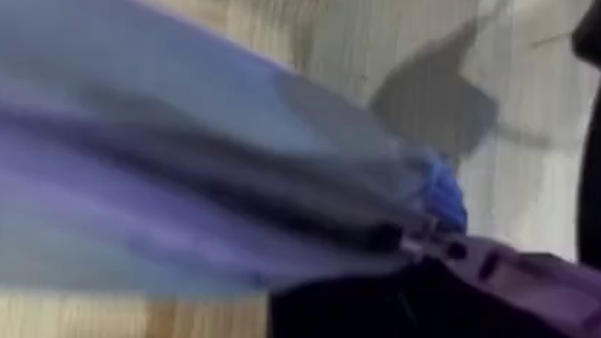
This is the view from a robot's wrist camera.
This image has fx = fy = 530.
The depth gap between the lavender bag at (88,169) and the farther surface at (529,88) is 12.8cm.
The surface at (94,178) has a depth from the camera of 18.0cm.
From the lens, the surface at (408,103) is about 28.2cm away.
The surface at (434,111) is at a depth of 28.6cm.
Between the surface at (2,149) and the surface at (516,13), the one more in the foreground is the surface at (2,149).
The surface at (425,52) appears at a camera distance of 28.9cm.
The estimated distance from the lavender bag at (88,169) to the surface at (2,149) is 3.4cm.
